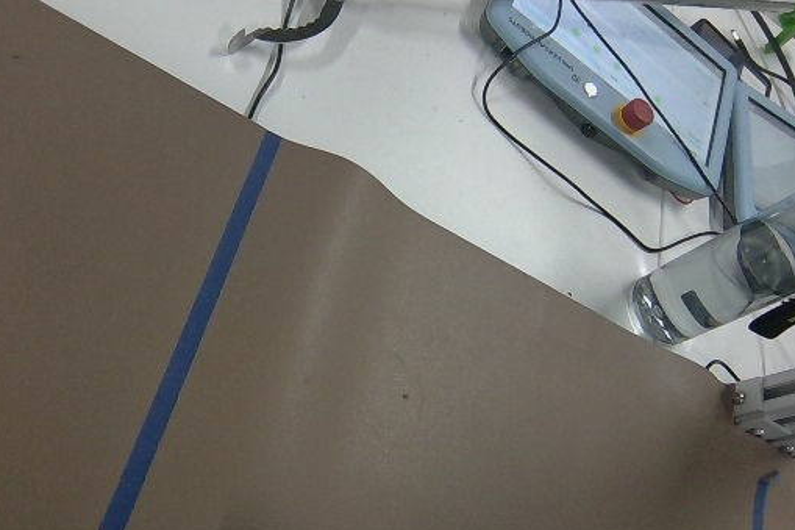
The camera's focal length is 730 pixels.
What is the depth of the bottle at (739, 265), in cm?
57.2
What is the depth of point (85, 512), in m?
0.304
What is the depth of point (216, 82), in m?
0.542
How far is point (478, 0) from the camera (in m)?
0.717
